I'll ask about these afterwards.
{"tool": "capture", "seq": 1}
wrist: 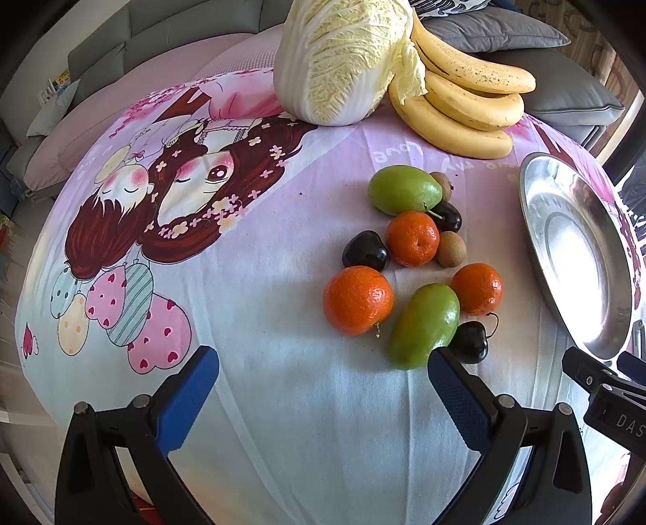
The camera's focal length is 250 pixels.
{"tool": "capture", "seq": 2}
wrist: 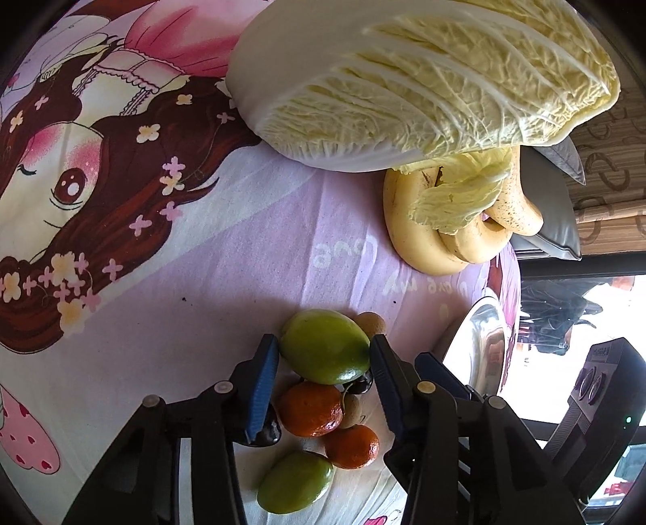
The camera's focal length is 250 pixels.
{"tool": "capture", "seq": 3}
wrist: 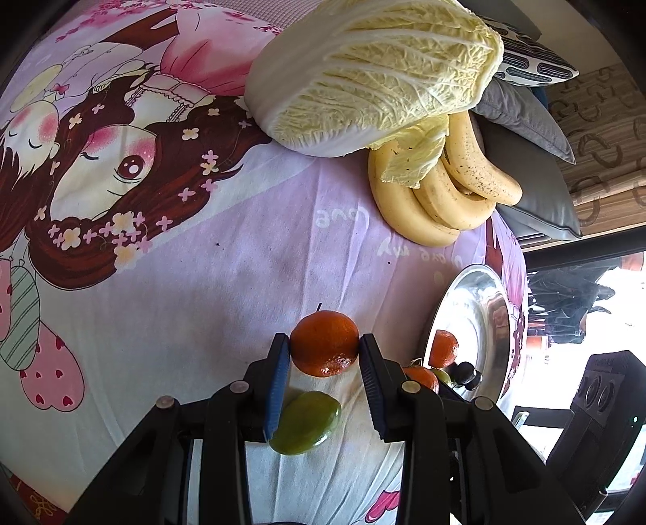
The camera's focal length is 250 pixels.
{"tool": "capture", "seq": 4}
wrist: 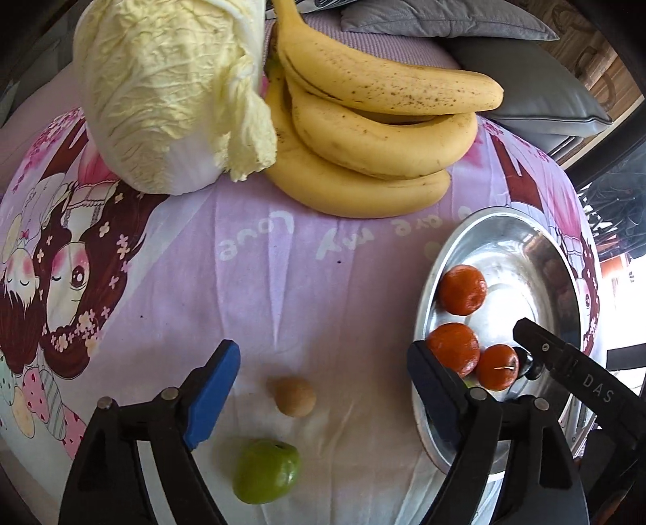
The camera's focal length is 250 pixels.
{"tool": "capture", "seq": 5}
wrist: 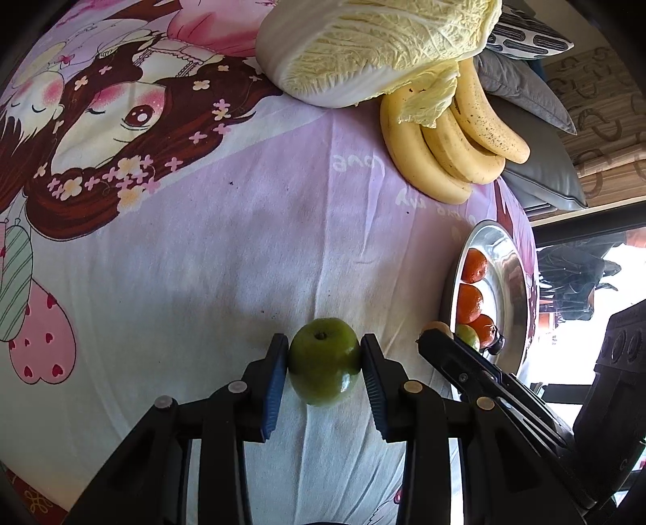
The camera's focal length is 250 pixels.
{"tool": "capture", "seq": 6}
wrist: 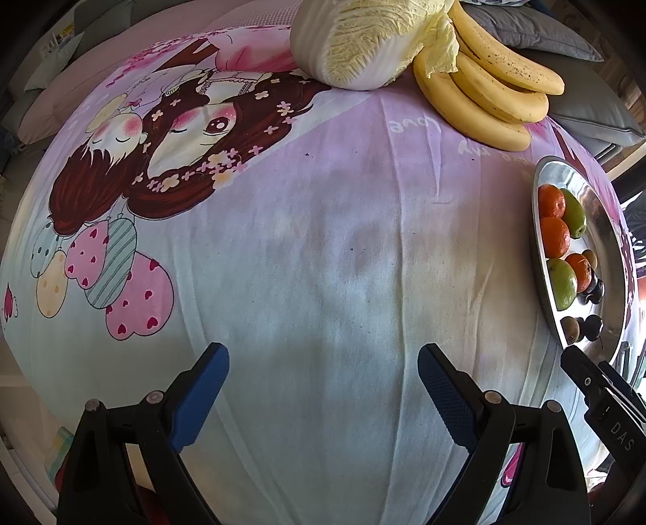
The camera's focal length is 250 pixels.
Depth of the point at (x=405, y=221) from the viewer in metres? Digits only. 0.157
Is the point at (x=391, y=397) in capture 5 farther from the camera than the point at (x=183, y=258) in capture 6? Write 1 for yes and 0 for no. 0
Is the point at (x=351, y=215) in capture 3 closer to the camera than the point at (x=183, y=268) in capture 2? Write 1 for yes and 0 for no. 0
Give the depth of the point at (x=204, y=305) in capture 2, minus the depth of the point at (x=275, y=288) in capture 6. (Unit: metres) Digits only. -0.033
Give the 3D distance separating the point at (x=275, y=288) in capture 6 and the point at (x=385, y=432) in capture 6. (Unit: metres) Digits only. 0.111
